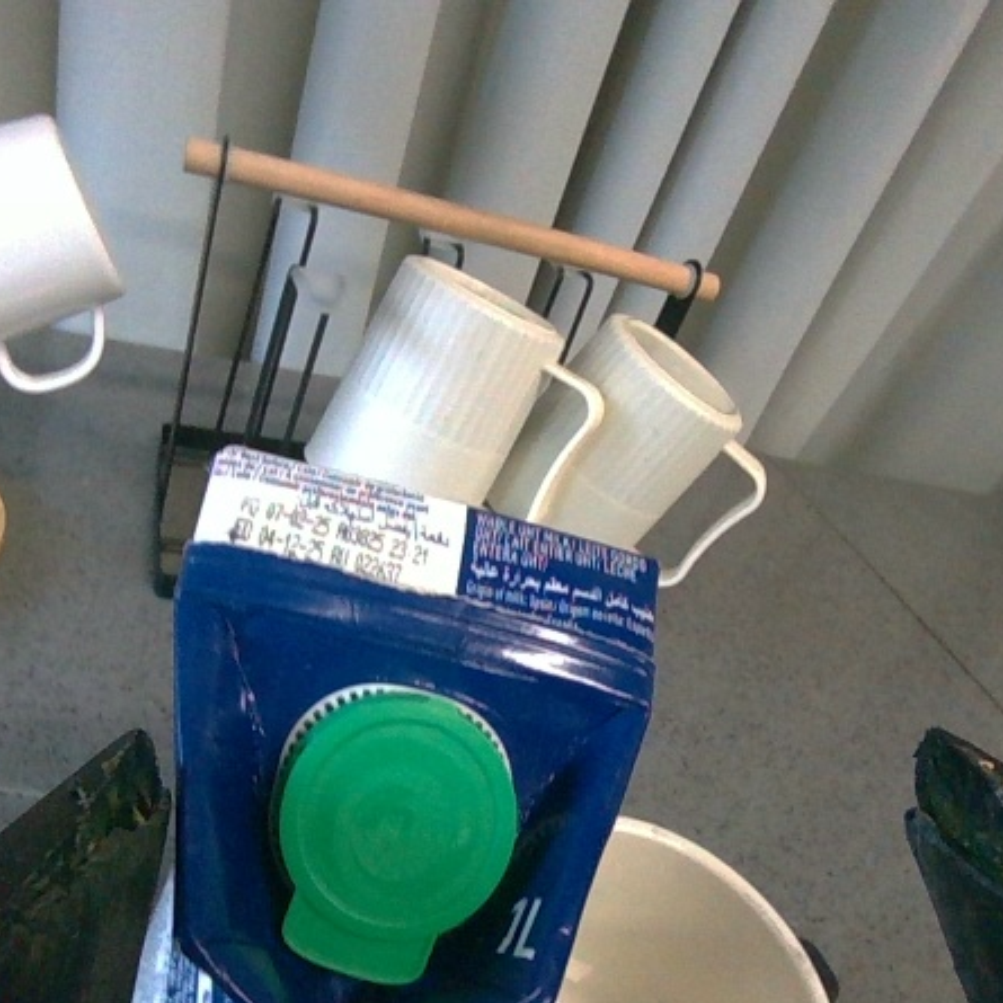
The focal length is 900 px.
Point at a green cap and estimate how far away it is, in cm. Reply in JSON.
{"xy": [400, 799], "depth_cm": 8.7}
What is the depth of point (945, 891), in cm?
9.1
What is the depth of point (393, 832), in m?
0.087
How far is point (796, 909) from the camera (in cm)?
35.6
